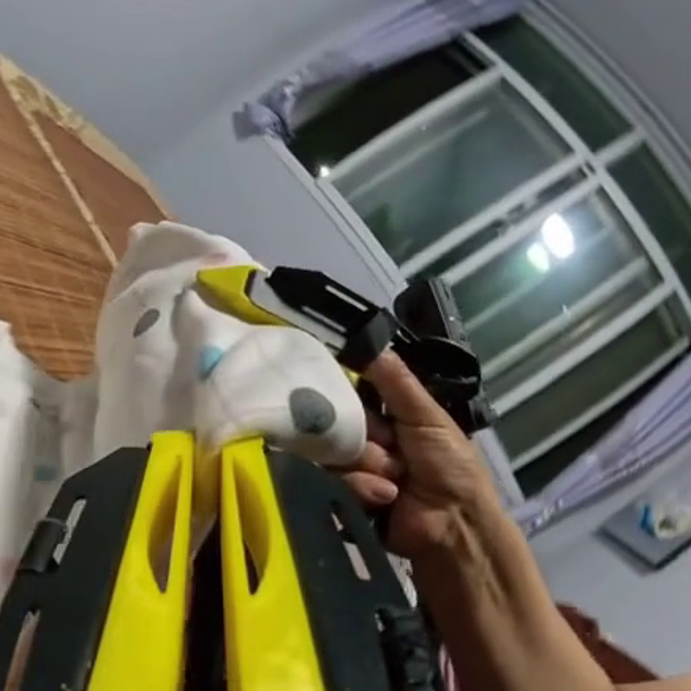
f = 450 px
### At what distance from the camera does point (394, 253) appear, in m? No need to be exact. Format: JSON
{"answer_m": 3.0}

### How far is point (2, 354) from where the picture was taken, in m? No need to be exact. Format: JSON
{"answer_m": 0.4}

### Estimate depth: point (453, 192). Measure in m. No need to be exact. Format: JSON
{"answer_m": 3.1}

